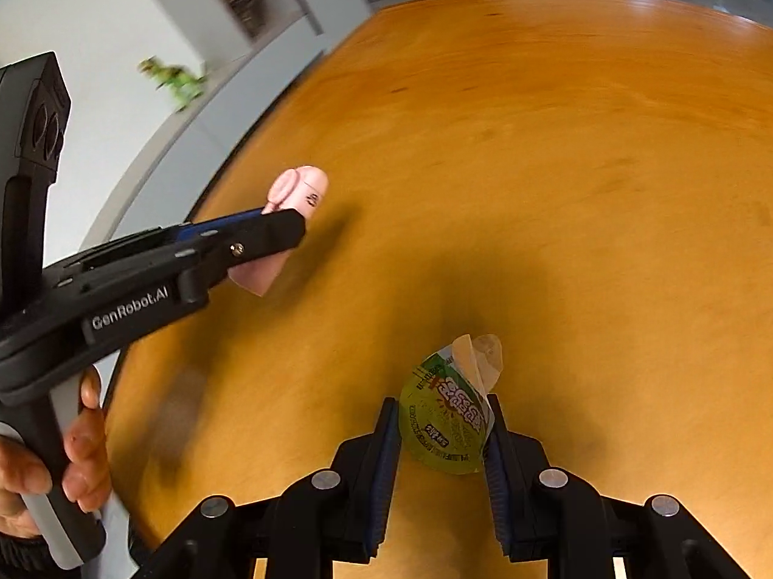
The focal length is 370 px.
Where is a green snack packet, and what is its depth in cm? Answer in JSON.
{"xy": [445, 410], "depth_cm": 10.2}
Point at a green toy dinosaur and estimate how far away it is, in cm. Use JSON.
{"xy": [185, 86], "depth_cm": 80.5}
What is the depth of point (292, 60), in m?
1.04
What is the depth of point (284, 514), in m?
0.06
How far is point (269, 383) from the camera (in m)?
0.20
